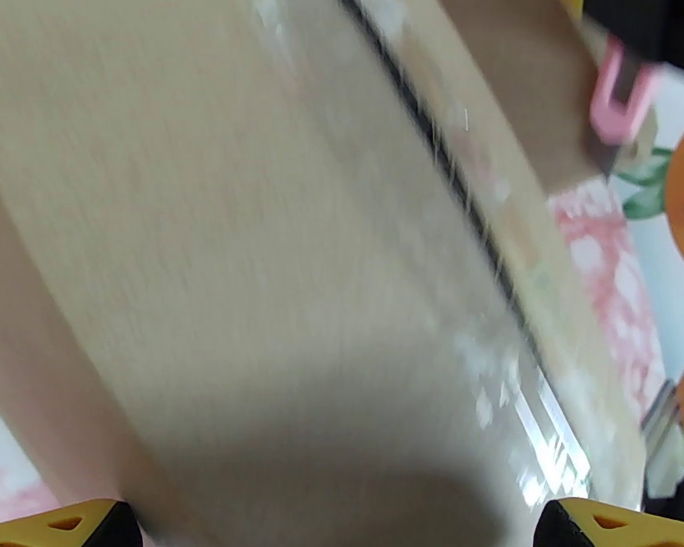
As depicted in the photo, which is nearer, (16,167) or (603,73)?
(16,167)

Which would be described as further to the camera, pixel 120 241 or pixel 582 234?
pixel 582 234

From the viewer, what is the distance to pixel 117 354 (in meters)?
0.067

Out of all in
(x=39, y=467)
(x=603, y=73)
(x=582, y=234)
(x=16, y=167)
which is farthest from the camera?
(x=582, y=234)

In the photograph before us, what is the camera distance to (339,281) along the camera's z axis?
8.6 cm

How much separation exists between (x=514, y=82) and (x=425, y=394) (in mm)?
186

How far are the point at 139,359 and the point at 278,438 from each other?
0.91 inches

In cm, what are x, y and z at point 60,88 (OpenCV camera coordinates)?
(-3.9, -2.5, 6.6)

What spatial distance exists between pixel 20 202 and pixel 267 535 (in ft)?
0.189

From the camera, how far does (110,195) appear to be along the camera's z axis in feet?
0.226

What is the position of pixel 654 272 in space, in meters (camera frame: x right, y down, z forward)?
(0.447, 0.001, 0.698)

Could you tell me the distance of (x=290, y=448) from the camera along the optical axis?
3.07 inches

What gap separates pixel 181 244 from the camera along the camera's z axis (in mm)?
73

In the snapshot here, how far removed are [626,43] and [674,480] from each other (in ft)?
2.348

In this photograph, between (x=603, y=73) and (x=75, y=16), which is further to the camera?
(x=603, y=73)

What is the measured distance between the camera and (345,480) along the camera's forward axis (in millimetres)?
82

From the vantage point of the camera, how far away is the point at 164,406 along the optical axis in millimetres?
69

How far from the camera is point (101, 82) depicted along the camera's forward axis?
0.069 meters

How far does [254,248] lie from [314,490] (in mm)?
37

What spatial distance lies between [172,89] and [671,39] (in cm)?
17.4

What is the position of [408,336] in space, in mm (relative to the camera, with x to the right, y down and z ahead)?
(11, 11, 93)

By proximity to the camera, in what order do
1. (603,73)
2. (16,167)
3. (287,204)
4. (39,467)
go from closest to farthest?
(16,167) < (287,204) < (39,467) < (603,73)

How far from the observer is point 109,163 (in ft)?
0.227
